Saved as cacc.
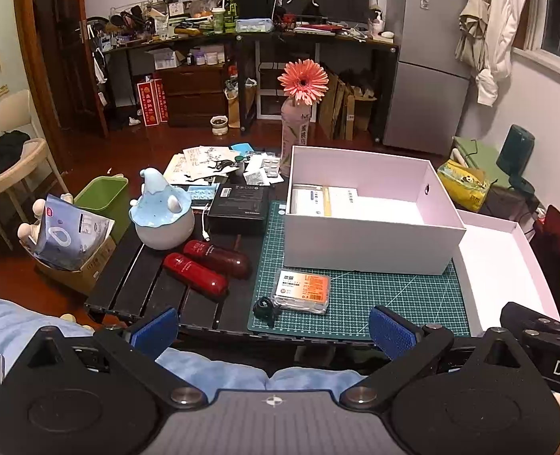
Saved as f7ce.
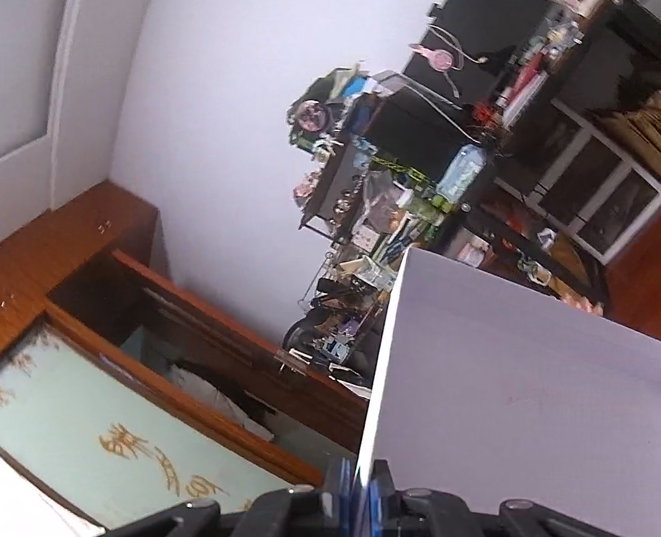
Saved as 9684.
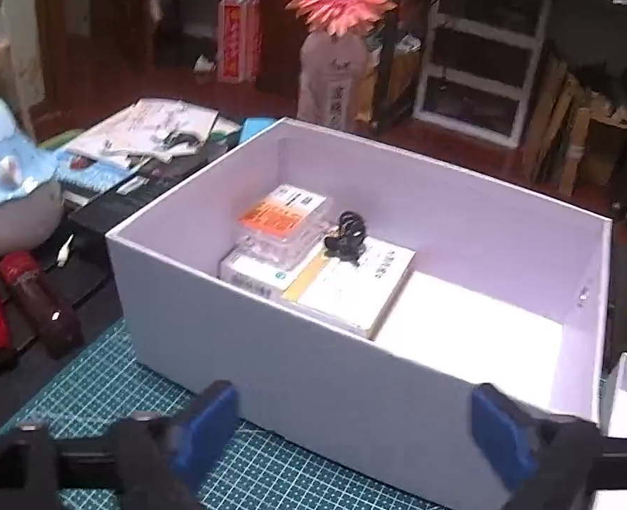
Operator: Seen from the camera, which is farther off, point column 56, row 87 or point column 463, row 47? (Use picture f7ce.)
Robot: Farther: point column 56, row 87
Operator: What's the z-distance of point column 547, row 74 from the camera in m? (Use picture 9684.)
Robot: It's about 1.684 m away.
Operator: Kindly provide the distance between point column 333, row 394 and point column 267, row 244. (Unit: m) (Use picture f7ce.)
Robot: Somewhere around 0.898 m.
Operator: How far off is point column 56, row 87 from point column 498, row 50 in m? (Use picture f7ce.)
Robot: About 2.036 m, straight-line.
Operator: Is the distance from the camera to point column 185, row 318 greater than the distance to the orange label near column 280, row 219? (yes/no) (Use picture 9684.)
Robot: no
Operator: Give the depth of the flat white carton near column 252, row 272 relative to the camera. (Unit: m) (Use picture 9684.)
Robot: Looks like 0.422 m.
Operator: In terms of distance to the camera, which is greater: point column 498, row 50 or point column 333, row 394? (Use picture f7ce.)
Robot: Point column 333, row 394 is the farther one.
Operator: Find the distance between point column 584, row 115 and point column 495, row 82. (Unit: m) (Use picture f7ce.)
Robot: The distance is about 0.368 m.
